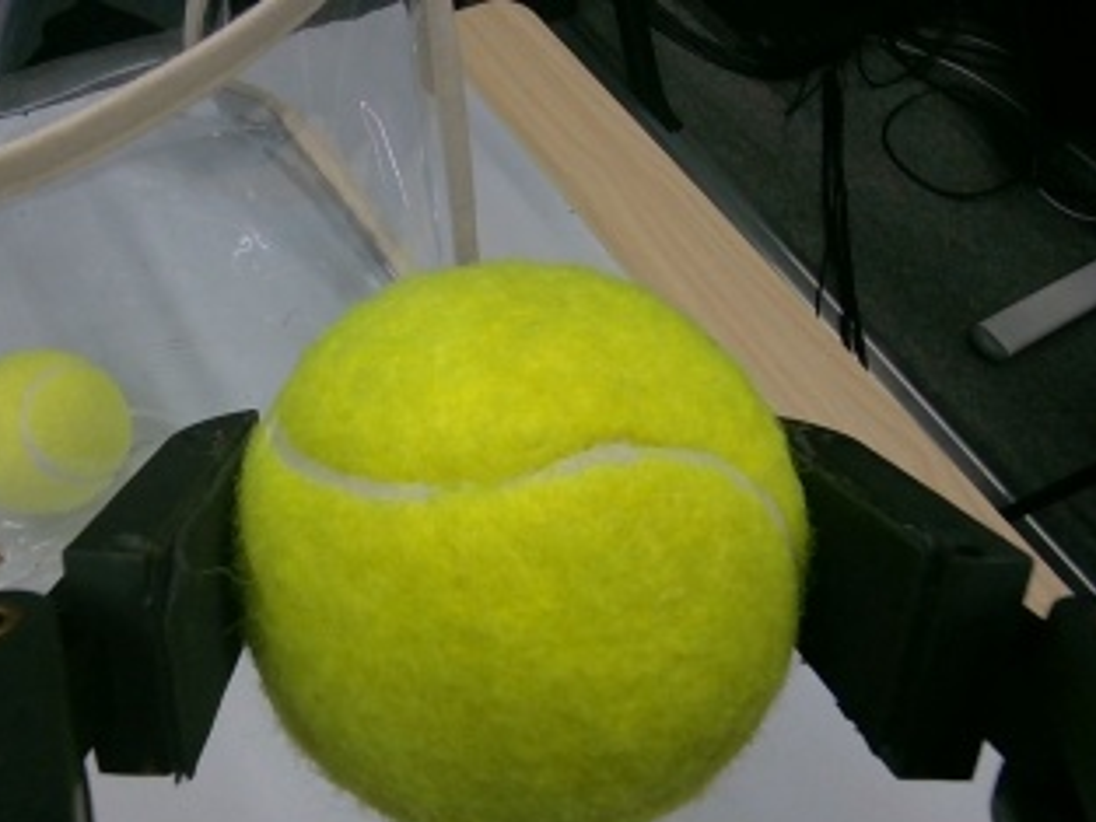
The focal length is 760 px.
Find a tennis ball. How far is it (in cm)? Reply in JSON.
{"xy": [526, 515], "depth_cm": 6.8}
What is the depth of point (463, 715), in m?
0.069
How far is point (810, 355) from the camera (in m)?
0.421
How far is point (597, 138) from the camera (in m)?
0.488
